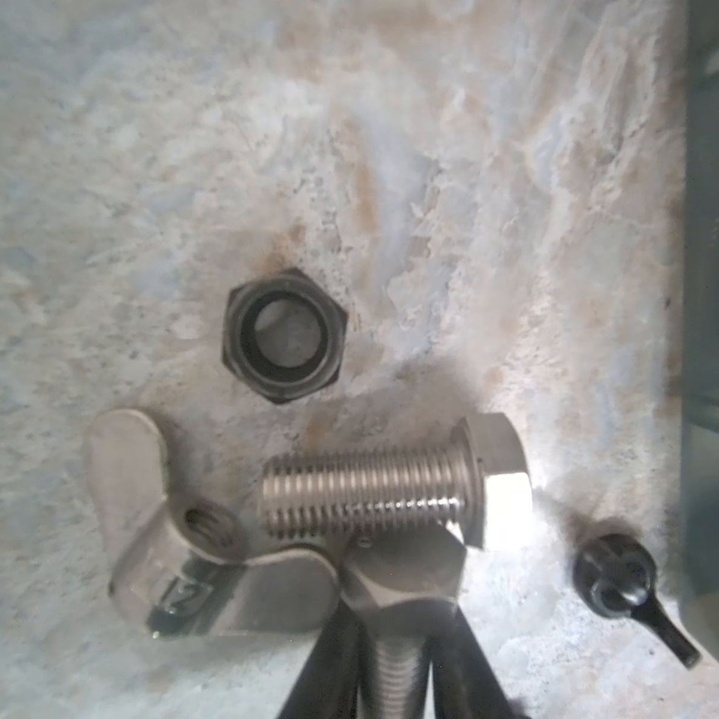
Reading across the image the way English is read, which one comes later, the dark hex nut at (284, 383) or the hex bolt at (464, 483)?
The hex bolt.

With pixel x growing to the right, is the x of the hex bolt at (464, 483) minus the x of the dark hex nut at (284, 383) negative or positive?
Positive.

